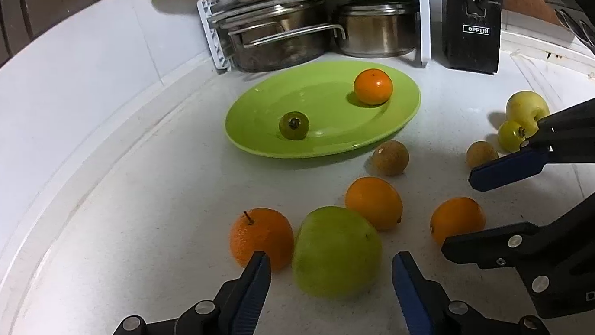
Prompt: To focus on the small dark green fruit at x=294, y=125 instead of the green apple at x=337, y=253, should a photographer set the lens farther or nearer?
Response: Farther

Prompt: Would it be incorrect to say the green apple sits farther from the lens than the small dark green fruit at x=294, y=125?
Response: Yes

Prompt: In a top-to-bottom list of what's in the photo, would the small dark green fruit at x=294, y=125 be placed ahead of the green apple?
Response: Yes

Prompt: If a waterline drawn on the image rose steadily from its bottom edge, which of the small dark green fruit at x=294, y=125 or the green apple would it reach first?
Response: The green apple

